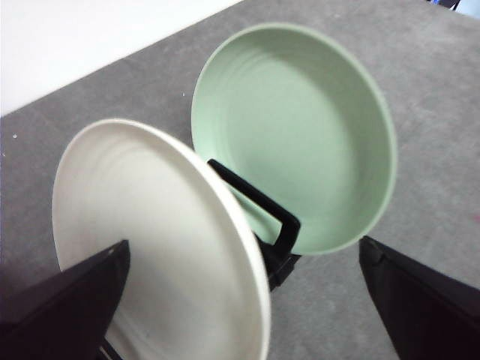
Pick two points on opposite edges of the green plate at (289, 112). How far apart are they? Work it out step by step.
True size: about 19.4 cm
Edge pixels: (220, 47), (380, 214)
Apparent size = sqrt((380 - 220)^2 + (214 - 47)^2) = 231 px
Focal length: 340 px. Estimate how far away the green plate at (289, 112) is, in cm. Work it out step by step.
Distance from the camera = focal length * true size / apparent size = 340 * 19.4 / 231 = 28.6 cm
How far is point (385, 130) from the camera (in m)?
0.237
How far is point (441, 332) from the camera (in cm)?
8.7
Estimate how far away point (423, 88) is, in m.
0.532
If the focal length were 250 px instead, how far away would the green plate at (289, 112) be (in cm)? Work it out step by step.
Distance from the camera = focal length * true size / apparent size = 250 * 19.4 / 231 = 21.0 cm
